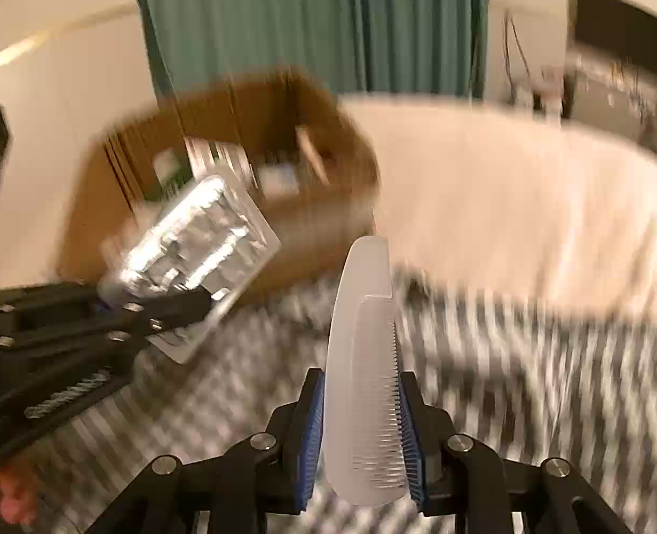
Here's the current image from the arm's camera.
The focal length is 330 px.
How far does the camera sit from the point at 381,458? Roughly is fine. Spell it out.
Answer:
four inches
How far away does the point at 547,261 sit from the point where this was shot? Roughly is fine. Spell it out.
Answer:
twelve inches
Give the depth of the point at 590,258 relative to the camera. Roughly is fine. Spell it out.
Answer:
eleven inches
